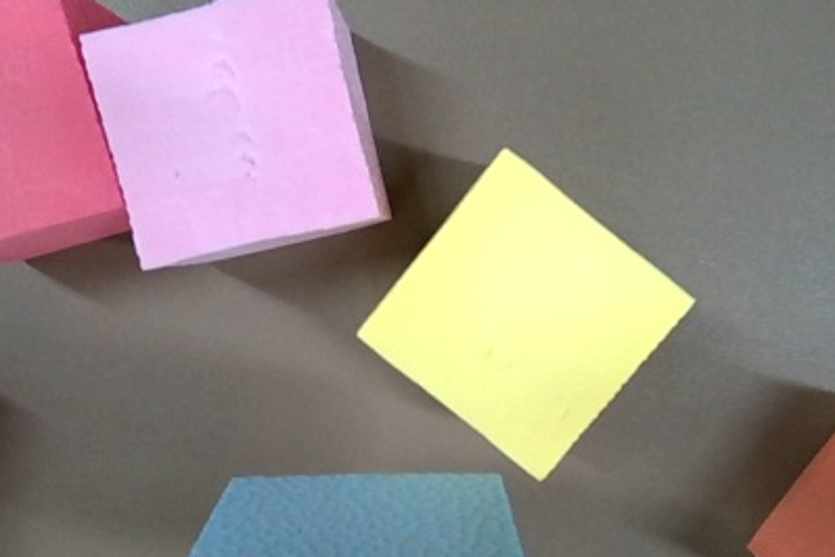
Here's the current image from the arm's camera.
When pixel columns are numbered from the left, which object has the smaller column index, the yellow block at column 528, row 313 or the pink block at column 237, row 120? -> The pink block.
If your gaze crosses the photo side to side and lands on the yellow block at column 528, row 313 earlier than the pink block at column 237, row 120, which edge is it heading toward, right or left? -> Left.
